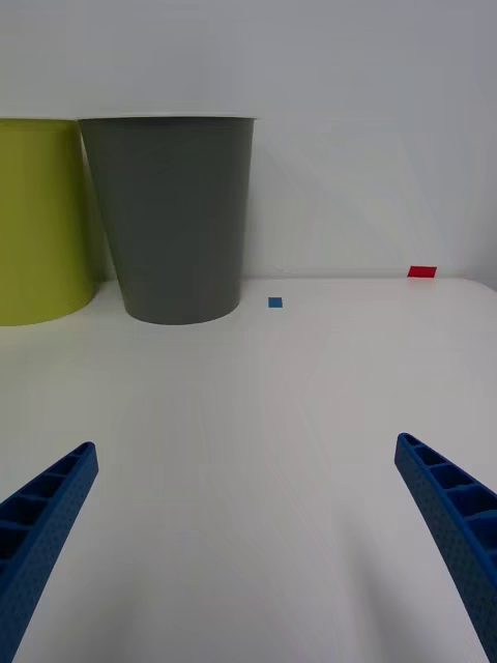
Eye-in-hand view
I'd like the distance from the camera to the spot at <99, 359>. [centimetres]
Around 44.8 cm.
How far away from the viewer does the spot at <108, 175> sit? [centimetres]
Around 44.3 cm.
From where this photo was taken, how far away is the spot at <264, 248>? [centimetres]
Around 63.6 cm.
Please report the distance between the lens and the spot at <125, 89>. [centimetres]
Around 55.6 cm.
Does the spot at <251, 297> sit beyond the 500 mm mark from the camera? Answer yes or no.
Yes.
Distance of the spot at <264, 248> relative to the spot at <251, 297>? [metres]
Around 0.097 m.
